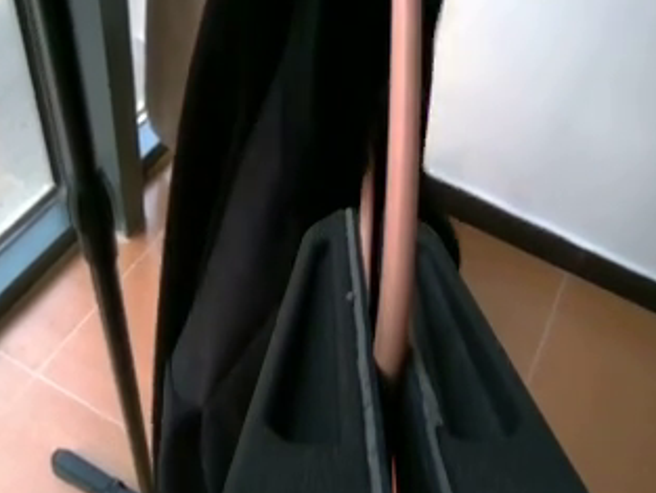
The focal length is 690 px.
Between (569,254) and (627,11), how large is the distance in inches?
23.27

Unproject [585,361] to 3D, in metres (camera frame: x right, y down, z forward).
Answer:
(0.555, 0.250, 1.476)

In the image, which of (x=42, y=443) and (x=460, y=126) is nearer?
(x=42, y=443)

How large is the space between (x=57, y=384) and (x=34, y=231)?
13.55 inches

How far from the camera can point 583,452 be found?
133.6 cm

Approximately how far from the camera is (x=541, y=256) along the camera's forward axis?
1.656 m

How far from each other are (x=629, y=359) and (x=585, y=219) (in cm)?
32.6

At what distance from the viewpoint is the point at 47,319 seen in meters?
1.317

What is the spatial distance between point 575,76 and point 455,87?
25.2cm

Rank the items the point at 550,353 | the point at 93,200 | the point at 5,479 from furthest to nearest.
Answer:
the point at 550,353, the point at 5,479, the point at 93,200

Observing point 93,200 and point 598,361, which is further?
point 598,361

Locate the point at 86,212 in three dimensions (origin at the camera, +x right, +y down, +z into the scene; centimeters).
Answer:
(-11.1, -1.5, 31.3)

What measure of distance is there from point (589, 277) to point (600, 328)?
0.456 feet

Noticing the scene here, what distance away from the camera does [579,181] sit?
4.948 feet

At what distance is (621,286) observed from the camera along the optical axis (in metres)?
1.598

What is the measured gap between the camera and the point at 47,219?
1425 millimetres

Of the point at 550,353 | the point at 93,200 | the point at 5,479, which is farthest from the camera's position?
the point at 550,353

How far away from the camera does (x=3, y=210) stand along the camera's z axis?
1.291 meters

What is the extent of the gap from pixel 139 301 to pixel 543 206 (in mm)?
937

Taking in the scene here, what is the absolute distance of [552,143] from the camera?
4.841 feet

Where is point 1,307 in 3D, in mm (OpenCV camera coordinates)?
(-632, 118, 1306)

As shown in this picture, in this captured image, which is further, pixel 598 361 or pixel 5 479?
pixel 598 361

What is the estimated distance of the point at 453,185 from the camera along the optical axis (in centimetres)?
167.7
